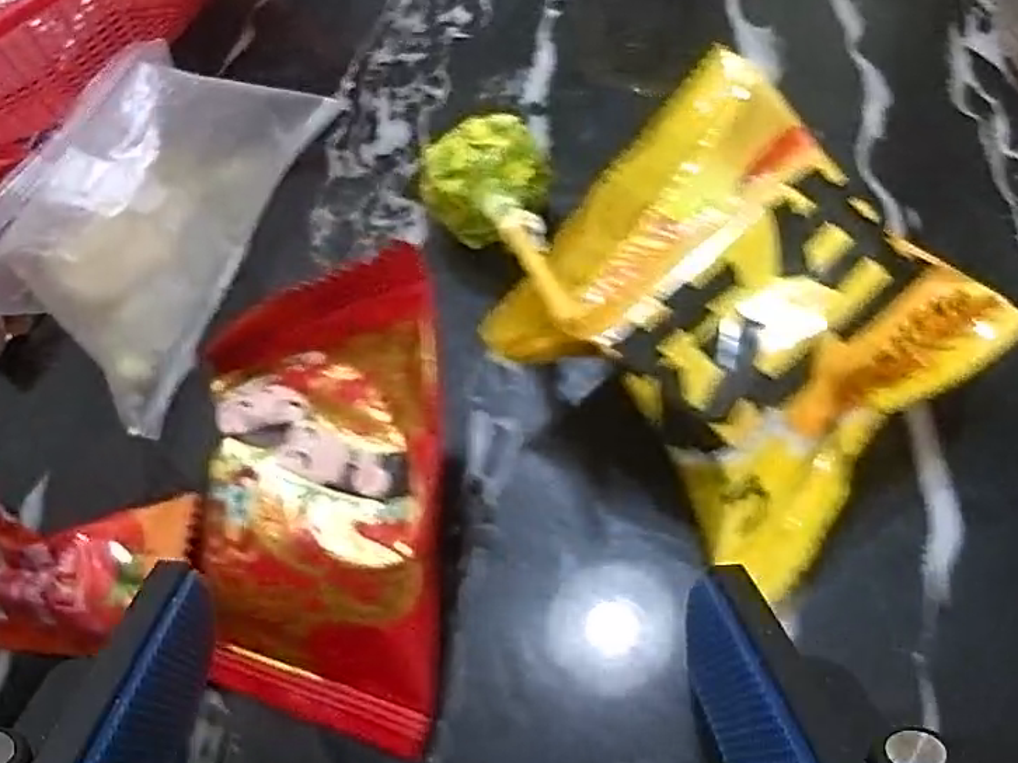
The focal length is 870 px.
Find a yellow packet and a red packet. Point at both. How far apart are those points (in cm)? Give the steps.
Yellow packet: at (760, 310), depth ~ 12.9 cm
Red packet: at (316, 564), depth ~ 13.2 cm
Difference in the image plane ~ 8.0 cm
Depth difference = 13.2 - 12.9 = 0.3 cm
Distance = sqrt(difference in the image plane**2 + depth difference**2) = sqrt(8.0**2 + 0.3**2) = 8.0 cm
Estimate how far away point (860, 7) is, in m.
0.21
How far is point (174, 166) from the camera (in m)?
0.17
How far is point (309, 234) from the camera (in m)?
0.20
